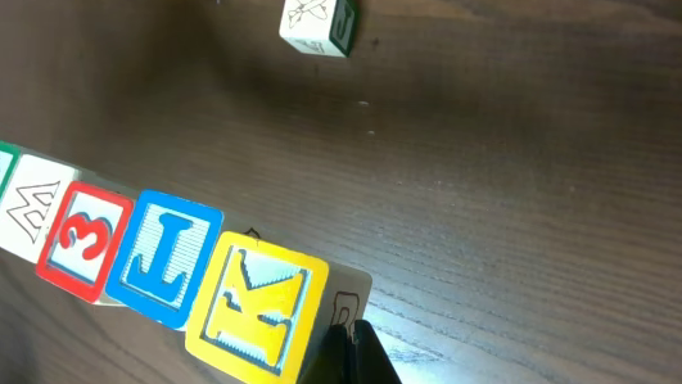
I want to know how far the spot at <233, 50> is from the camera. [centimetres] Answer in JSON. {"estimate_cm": 26.9}
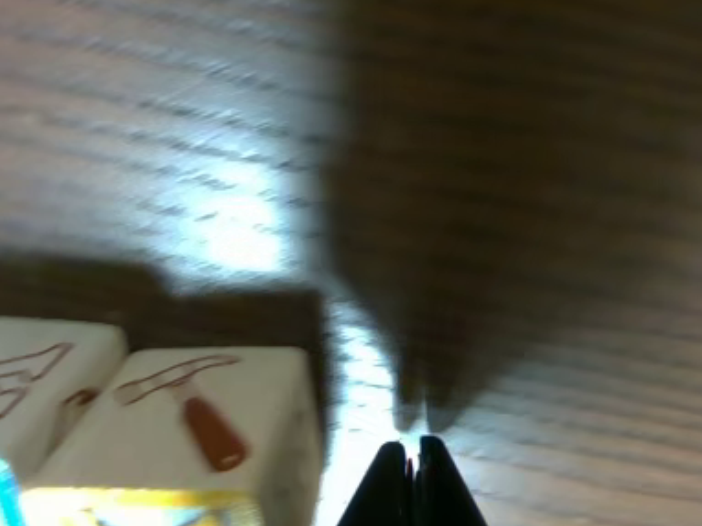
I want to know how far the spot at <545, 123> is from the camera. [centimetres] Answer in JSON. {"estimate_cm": 7.6}
